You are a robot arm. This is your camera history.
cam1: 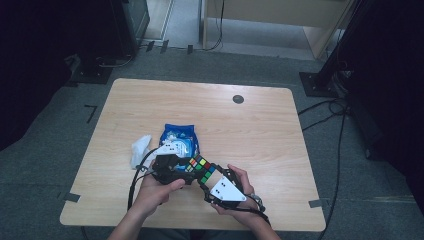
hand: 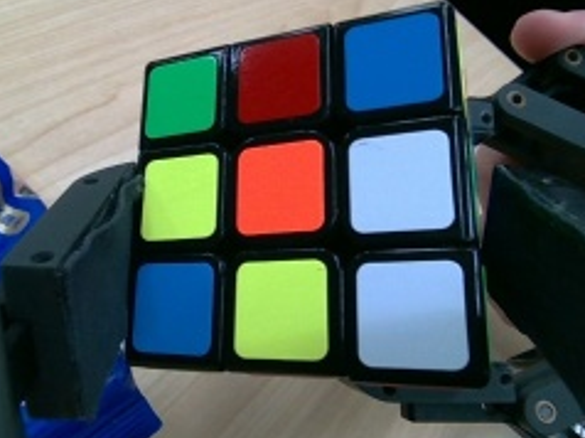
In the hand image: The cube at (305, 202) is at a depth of 93 mm.
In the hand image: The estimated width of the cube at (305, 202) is 62 mm.
